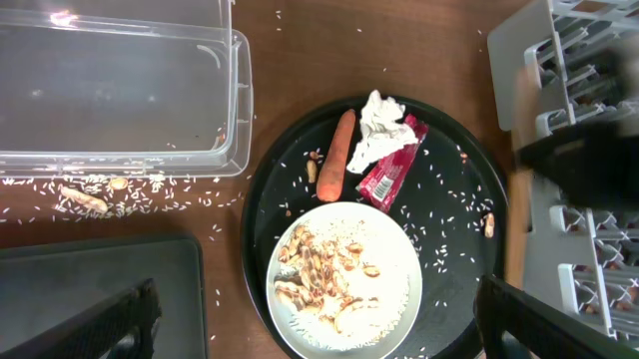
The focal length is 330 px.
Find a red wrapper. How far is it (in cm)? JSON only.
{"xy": [380, 185], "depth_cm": 41.5}
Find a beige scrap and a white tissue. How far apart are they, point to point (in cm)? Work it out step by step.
Beige scrap: at (94, 203), depth ≈ 35.3 cm
White tissue: at (386, 135), depth ≈ 40.5 cm
Gap across the image ≈ 34.1 cm
Depth gap = 40.5 − 35.3 = 5.2 cm
Straight-line distance = √(gap across the image² + depth gap²) = √(34.1² + 5.2²) = 34.5 cm
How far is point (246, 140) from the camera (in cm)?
39.8
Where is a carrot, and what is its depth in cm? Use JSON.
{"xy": [331, 174], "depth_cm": 38.5}
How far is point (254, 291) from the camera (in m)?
0.35
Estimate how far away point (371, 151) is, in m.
0.41
